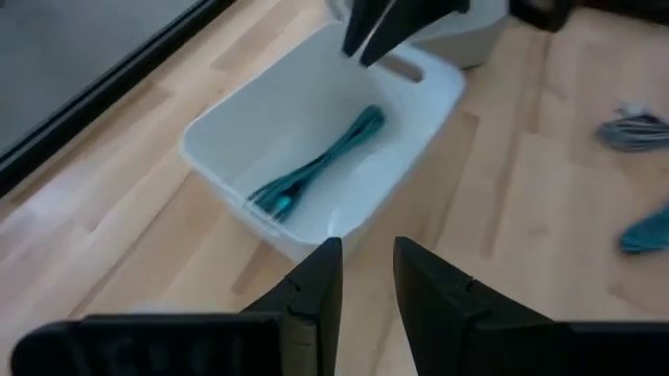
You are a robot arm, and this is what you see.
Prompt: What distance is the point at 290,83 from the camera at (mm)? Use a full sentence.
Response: The range from the camera to the point at 290,83 is 301mm.

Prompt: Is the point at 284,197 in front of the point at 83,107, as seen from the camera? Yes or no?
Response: yes

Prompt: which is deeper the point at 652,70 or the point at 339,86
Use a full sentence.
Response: In this photo, of the point at 652,70 and the point at 339,86, the more distant one is the point at 652,70.

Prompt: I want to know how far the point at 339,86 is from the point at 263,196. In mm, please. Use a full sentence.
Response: The estimated distance from the point at 263,196 to the point at 339,86 is 134mm.

